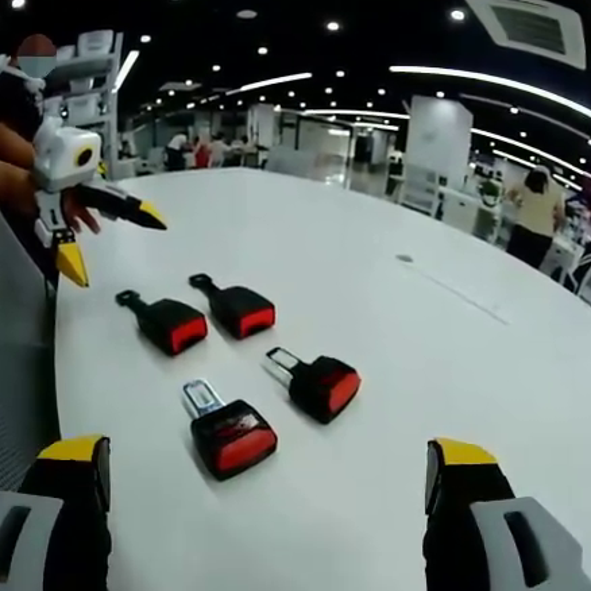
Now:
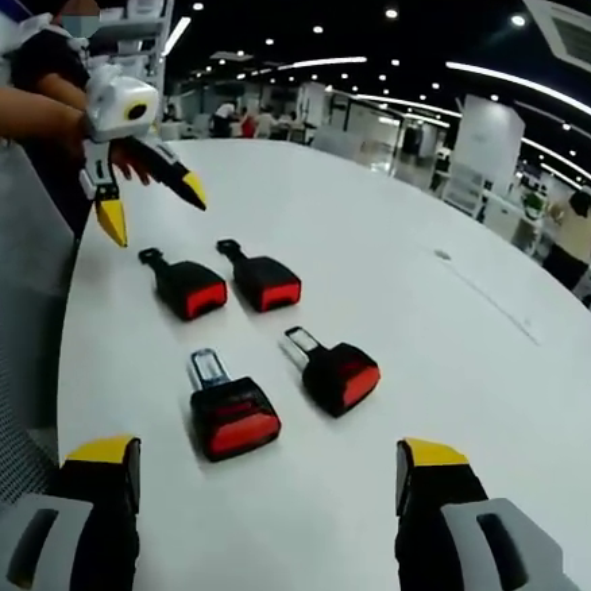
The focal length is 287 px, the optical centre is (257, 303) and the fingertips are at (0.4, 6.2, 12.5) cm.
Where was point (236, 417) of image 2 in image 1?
[235, 437]
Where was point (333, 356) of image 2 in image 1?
[315, 370]
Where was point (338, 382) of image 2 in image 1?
[322, 392]
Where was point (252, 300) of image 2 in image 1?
[231, 328]
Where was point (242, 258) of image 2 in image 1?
[215, 290]
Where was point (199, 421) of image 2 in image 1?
[201, 446]
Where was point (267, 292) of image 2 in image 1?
[245, 319]
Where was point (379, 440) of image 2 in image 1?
[370, 439]
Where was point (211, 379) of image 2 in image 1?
[205, 407]
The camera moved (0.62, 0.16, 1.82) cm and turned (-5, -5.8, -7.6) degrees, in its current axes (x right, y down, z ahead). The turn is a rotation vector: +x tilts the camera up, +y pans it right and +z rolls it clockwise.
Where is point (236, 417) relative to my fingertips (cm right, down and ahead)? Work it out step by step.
Match in image 1: (235, 437)
Lens distortion: too large to triangulate
Depth ~ 16.4 cm
Right of the camera ~ -1.3 cm
Down from the camera ~ 6.9 cm
From the fingertips = (right, down, depth) - fingertips = (-1.3, 6.9, 16.4) - (0.4, 6.2, 12.5) = (-1.7, 0.7, 3.9) cm
Would closing now pinch that exact spot? no
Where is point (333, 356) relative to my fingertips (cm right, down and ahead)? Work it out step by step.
Match in image 1: (315, 370)
Lens distortion: small
With the camera's turn undone = (315, 370) rotated by (5, 5.8, 7.6) degrees = (337, 354)
Parallax in x = 337 - 333 = 4 px, too small to triangulate
Depth ~ 21.3 cm
Right of the camera ~ 5.9 cm
Down from the camera ~ 4.1 cm
From the fingertips = (right, down, depth) - fingertips = (5.9, 4.1, 21.3) - (0.4, 6.2, 12.5) = (5.5, -2.1, 8.8) cm
Would closing now pinch that exact spot? no
